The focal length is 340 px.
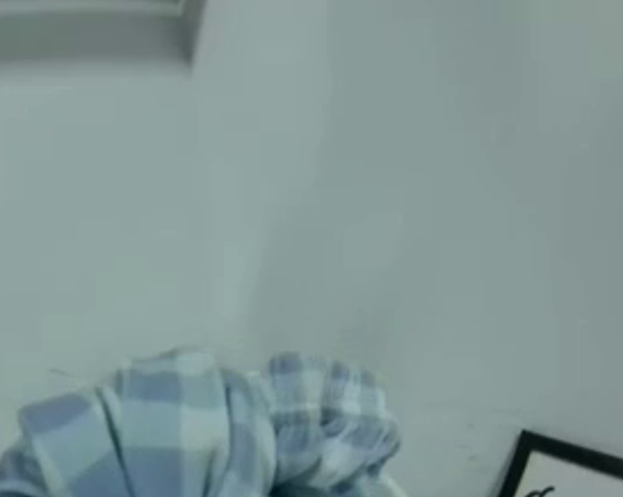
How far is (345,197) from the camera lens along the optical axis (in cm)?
51.6

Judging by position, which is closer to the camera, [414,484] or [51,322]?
[414,484]

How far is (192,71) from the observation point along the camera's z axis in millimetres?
794

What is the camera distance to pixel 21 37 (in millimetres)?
534

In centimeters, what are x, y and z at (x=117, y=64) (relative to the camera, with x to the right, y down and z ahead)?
(-39.4, -44.4, 67.6)

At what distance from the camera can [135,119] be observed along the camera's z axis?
27.03 inches

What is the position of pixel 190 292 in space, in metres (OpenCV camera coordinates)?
(-0.256, 0.094, 0.718)

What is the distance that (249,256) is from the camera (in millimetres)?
698

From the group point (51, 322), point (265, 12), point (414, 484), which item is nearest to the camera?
point (414, 484)

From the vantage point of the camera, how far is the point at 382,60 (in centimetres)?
44.6

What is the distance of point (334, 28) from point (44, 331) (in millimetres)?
706

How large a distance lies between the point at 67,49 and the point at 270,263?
652 millimetres

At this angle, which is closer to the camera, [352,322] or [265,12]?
[352,322]

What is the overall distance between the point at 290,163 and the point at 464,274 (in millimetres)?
318

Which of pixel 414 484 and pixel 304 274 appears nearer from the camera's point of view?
pixel 414 484

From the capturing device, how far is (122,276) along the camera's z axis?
24.35 inches

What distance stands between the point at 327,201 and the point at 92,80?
1.872 ft

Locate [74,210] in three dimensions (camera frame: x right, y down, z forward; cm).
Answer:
(-44.8, -9.3, 57.0)

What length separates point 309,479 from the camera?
0.091m

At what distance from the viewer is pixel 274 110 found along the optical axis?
604mm

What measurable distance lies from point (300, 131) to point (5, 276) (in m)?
0.587

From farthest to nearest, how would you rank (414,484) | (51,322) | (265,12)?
(265,12), (51,322), (414,484)

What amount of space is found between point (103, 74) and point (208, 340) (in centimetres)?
65.7
